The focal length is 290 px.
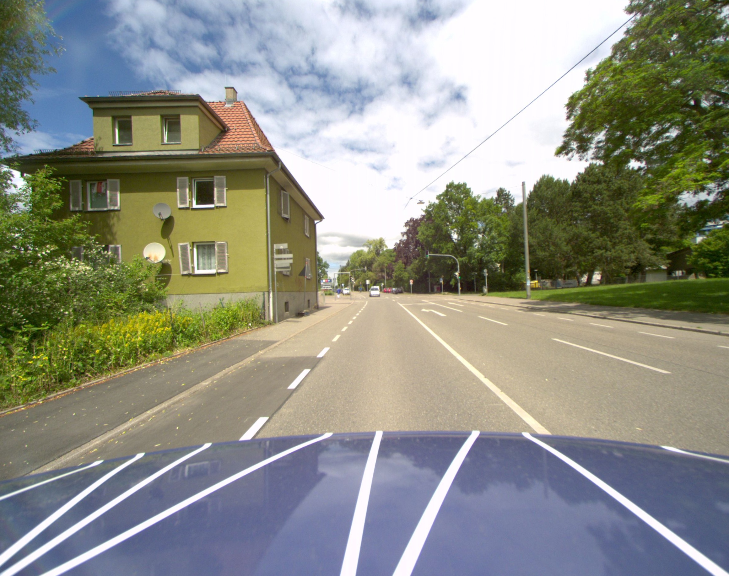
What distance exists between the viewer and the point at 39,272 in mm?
5241

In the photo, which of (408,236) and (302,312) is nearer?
(302,312)

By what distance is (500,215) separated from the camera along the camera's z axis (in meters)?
53.0

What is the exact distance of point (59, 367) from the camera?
4844mm

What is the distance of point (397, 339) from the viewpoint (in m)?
8.91

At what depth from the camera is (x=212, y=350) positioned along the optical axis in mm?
8050

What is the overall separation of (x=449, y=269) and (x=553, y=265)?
1743 centimetres

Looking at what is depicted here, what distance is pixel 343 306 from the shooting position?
2489 cm

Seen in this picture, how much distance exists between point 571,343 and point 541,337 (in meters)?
0.96

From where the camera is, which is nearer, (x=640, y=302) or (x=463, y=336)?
(x=463, y=336)

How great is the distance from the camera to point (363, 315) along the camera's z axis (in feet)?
54.7

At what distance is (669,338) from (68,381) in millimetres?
13738

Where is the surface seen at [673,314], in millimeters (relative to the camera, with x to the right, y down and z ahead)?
(12869, 1095, 11134)

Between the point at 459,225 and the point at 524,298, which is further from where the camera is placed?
the point at 459,225

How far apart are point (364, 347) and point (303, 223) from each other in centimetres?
1193

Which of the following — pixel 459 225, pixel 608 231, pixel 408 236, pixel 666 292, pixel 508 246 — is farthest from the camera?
pixel 408 236

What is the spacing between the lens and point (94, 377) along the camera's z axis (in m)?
5.27

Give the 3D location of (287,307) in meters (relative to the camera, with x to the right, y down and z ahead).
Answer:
(-3.84, 0.96, 14.65)

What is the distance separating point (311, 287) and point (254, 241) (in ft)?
25.1

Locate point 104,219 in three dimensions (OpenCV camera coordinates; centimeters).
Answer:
(-1065, -280, 1242)

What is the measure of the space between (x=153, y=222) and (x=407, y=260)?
62.6 metres

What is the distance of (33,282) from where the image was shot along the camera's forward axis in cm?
534

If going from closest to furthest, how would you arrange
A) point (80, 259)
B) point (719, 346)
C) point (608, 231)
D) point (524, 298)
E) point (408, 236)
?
point (719, 346) < point (80, 259) < point (524, 298) < point (608, 231) < point (408, 236)
